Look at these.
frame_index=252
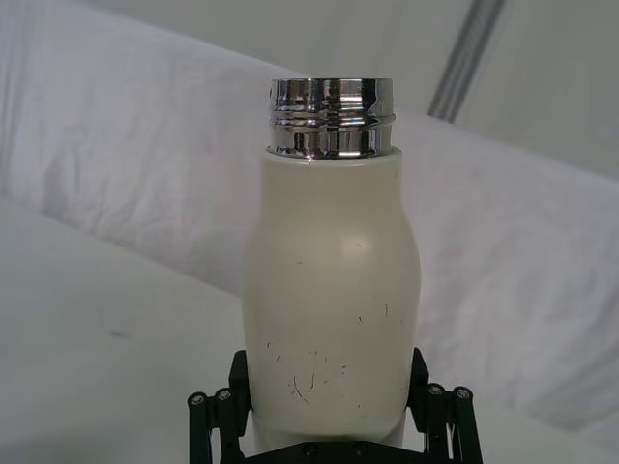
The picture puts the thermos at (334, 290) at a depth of 5 inches.
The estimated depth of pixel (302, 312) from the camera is 5 inches.
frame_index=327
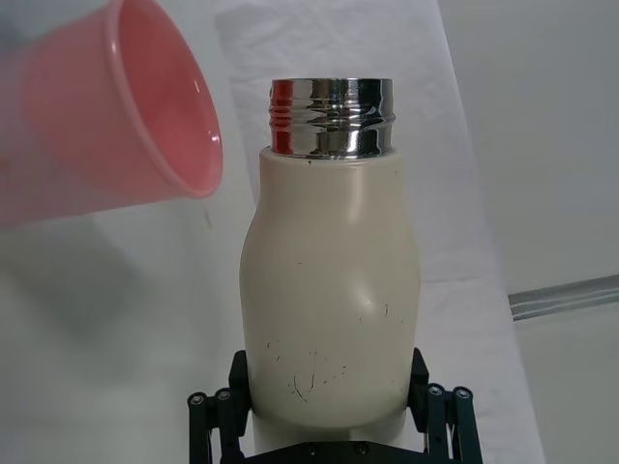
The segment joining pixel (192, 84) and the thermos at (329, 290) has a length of 4 inches.
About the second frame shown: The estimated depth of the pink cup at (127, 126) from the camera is 4 inches.
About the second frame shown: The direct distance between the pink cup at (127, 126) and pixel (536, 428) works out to 25 inches.
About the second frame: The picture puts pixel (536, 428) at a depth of 20 inches.
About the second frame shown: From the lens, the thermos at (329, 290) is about 5 inches away.
